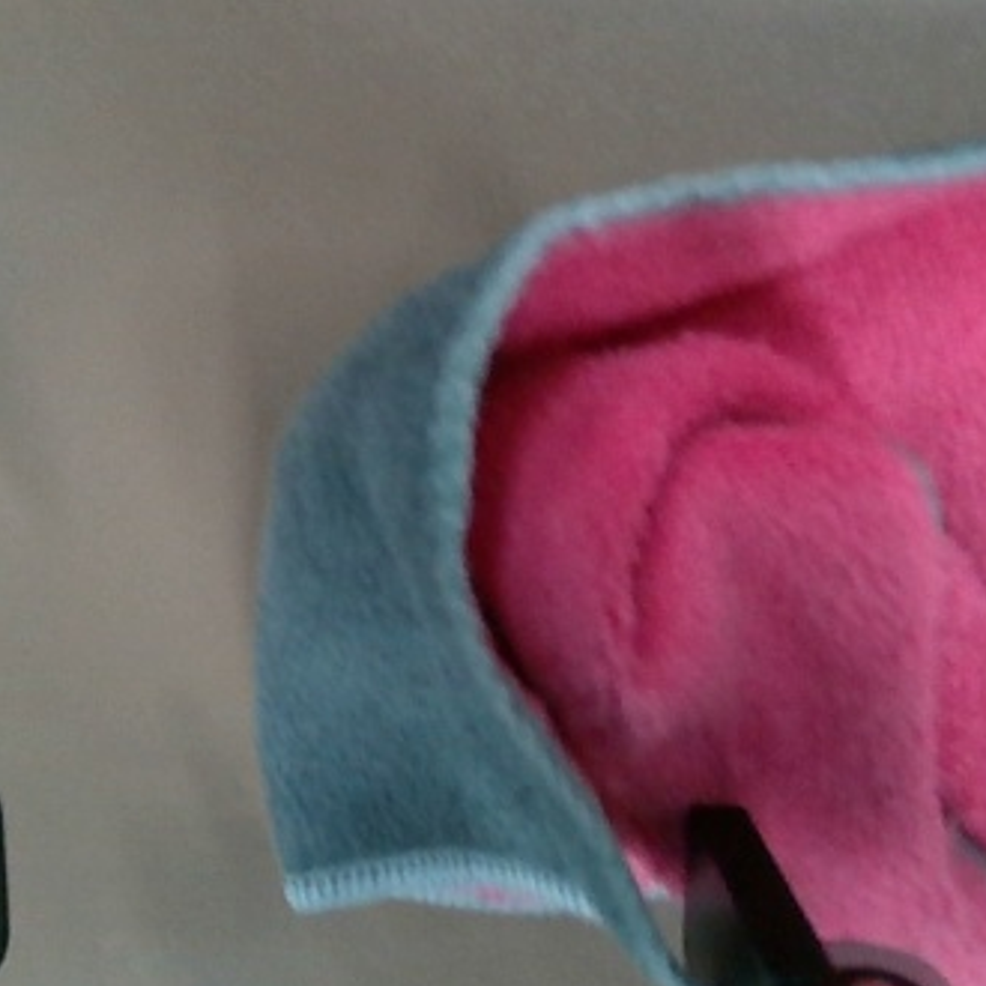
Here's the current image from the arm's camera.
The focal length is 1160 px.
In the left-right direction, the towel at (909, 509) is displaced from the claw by 0.067 metres right.
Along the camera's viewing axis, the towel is 0.138 metres out.
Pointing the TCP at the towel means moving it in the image up.
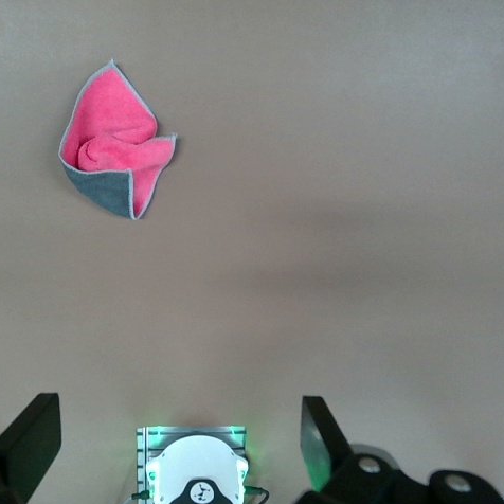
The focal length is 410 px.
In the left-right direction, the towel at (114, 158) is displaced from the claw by 0.109 metres left.
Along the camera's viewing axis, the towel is 0.520 metres out.
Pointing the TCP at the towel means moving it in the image up.
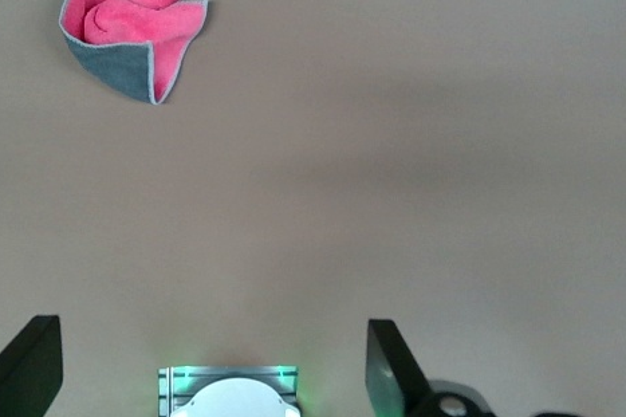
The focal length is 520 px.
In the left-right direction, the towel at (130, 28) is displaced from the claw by 0.109 metres left.
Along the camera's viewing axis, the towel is 0.518 metres out.
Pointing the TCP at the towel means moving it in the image up.
